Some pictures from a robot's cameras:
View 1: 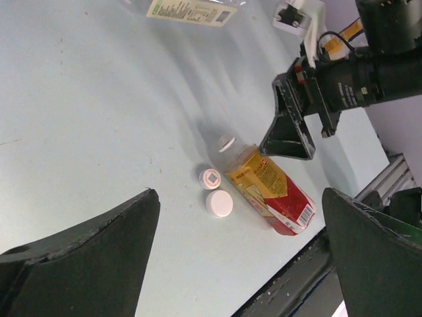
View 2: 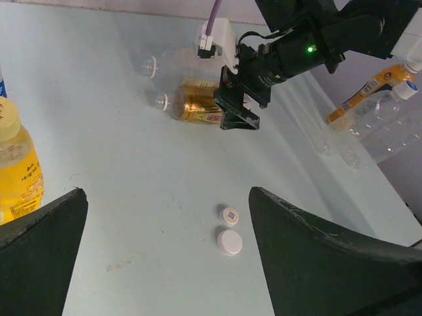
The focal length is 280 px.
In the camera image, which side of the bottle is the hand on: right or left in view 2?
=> Right.
